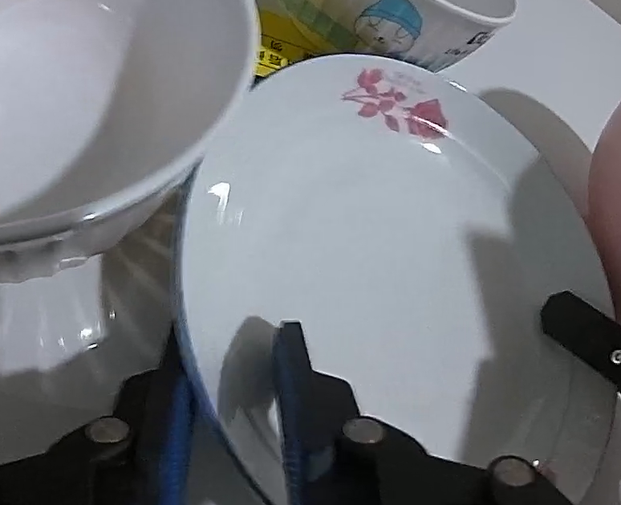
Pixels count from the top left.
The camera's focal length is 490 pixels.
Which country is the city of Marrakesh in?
Marrakesh is in Morocco.
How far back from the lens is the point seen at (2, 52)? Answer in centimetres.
12.7 cm
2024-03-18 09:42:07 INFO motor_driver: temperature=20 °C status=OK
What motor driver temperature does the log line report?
The log line reports a motor driver temperature of 20 °C.
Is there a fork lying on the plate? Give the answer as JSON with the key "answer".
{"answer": "no"}
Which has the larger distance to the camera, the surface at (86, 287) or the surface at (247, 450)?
the surface at (86, 287)
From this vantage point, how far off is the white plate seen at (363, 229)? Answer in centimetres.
16.6 cm
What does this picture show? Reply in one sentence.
A black gripper is at the edge of a white plate with a pink floral design, with a white bowl and a patterned cup nearby.
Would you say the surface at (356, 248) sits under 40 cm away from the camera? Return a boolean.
true
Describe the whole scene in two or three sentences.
A glossy white plate with a pinkish-red flower near its rim fills much of the view, with black gripper fingers reaching in from below around its left edge. A large white bowl is at the left, and a cup printed with a cartoon face in a blue hat is at the top. Another black part reaches over the plate from the right, and shadows fall across the plate and the pale surface.
